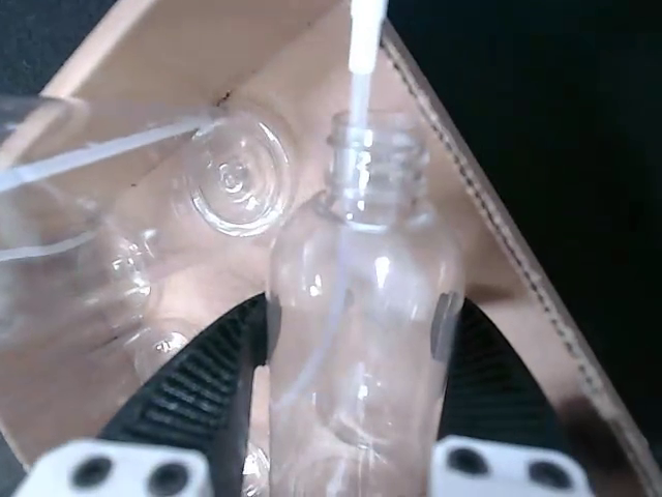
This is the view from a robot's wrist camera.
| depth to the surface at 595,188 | 11.9cm |
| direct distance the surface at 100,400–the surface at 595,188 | 16.9cm |
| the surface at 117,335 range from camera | 18.6cm |
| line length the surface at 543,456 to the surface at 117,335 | 16.0cm |
